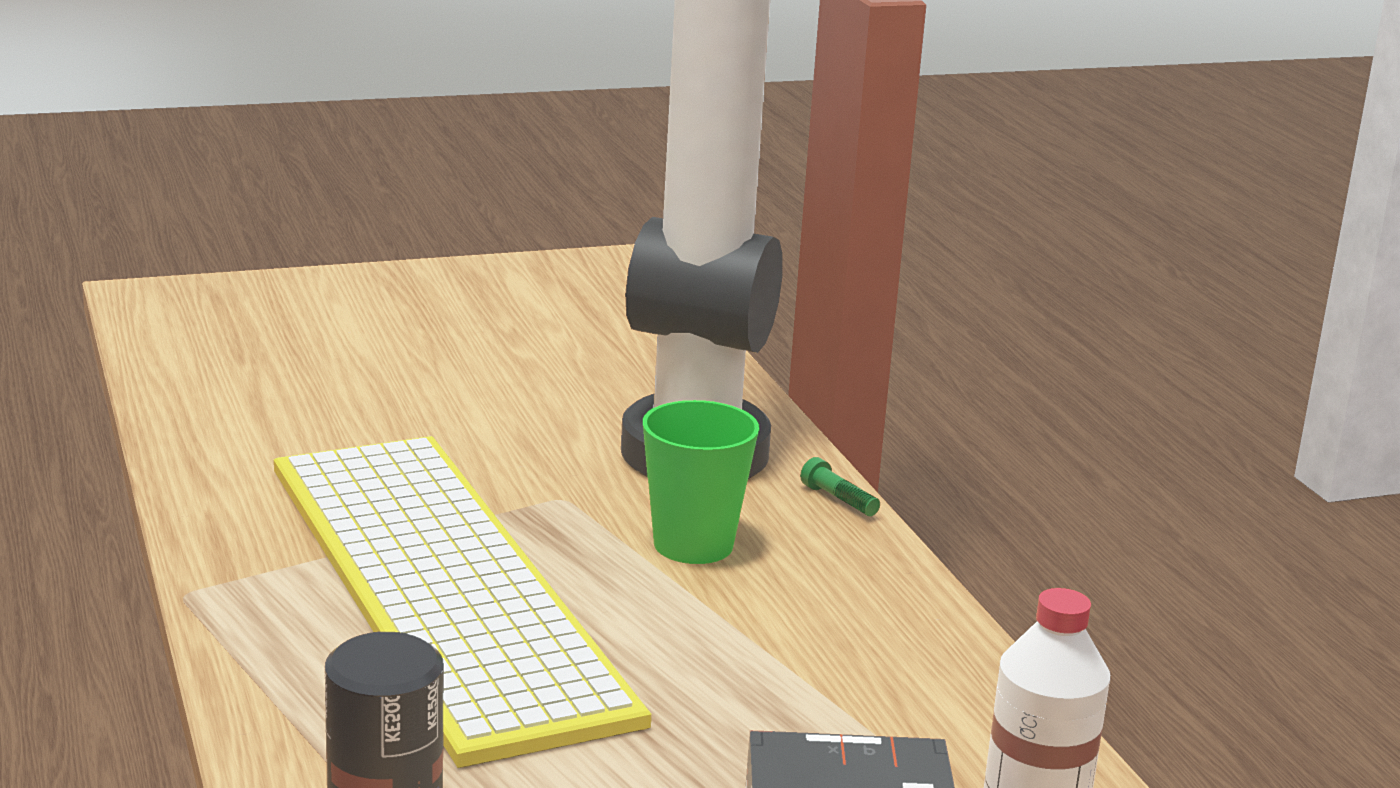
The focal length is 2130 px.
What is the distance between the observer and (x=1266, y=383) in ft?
14.08

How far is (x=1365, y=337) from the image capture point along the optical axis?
3.67 m

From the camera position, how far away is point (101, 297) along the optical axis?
197.0 cm

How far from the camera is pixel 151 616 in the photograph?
3.22 metres

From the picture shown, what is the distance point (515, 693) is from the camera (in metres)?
1.36

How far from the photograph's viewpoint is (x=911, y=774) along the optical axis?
1037mm

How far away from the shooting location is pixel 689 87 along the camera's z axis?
157.6 centimetres

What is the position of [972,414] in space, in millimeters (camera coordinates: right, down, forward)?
(522, 39, 4072)

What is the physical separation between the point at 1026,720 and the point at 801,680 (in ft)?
0.73

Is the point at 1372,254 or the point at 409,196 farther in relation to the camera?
the point at 409,196

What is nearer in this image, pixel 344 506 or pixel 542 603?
pixel 542 603

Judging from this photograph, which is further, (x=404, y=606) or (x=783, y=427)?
(x=783, y=427)

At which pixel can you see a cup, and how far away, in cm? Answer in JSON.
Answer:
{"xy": [697, 477], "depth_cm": 152.4}

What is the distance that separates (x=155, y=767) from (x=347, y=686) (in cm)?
181.1

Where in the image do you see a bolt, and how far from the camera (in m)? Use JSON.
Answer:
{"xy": [837, 486], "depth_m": 1.657}

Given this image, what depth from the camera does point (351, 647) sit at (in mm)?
1196

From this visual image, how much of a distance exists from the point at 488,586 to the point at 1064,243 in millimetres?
3694

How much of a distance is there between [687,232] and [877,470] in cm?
133.8

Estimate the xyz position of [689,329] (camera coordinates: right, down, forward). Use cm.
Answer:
(-0.8, -5.0, 164.4)
